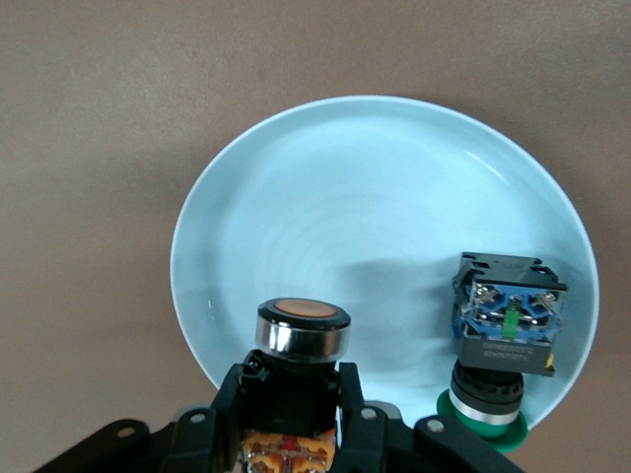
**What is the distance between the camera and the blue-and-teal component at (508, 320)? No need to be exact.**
14 centimetres.

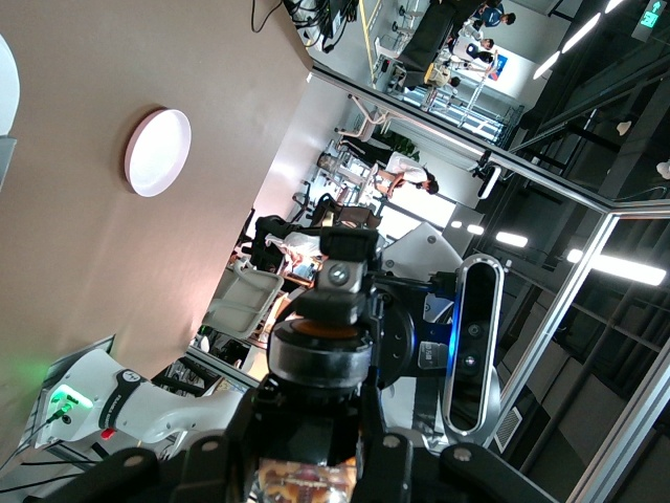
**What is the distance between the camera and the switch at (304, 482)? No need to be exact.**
14 centimetres.

